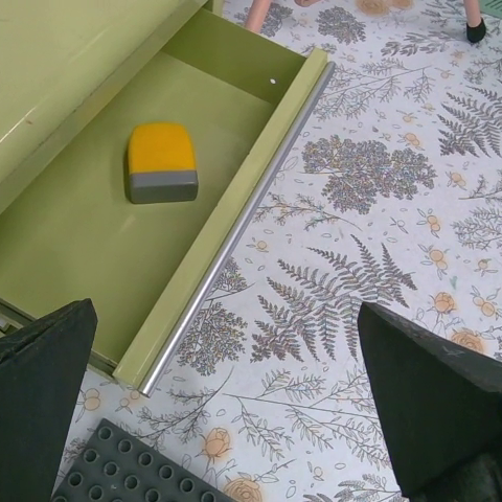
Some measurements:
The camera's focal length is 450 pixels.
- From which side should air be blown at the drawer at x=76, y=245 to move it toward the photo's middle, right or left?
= left
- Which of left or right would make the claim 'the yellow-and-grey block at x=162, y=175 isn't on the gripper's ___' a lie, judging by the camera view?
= left
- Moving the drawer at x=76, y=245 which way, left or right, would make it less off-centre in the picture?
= right
